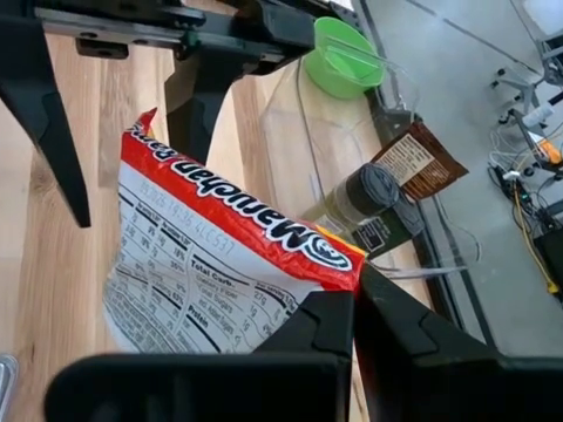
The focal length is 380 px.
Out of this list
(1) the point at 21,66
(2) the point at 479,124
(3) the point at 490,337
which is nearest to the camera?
(1) the point at 21,66

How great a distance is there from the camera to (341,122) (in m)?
0.521

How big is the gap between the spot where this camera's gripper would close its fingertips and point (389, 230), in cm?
27.4

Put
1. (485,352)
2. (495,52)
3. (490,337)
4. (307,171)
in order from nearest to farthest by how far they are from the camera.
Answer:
1. (485,352)
2. (307,171)
3. (490,337)
4. (495,52)

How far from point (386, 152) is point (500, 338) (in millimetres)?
1968

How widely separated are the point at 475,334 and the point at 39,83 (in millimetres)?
2093

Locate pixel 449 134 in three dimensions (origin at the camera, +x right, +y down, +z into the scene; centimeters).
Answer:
(122.8, -56.0, 267.5)

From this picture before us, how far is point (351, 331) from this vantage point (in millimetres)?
66

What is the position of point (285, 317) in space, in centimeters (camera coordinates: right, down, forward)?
(0.1, 2.5, 9.0)

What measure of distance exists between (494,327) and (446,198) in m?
0.786

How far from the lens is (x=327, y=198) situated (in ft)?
1.163

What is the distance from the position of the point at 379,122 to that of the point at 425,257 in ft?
0.675

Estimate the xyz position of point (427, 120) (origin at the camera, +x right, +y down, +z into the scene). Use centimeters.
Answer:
(102.9, -63.9, 259.9)

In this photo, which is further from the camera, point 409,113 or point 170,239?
point 409,113

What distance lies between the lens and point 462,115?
2920mm

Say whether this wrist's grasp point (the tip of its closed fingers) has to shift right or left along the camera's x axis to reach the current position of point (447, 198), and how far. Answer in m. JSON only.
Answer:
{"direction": "right", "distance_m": 1.005}

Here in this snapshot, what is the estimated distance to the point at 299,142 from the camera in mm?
465

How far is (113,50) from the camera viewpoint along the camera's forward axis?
183 millimetres

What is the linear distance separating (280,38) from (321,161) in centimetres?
29.4

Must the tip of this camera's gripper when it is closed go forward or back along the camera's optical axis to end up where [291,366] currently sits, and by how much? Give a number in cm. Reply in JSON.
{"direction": "back", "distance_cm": 7.3}

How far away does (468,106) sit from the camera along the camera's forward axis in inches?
120.88

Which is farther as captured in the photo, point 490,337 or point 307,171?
point 490,337

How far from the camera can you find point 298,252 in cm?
9.0

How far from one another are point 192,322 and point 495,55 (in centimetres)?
480.9

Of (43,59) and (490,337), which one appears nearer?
(43,59)

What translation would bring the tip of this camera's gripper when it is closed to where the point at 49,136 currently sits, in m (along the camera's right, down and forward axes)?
(-0.107, -0.047, 0.042)

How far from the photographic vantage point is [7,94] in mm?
142
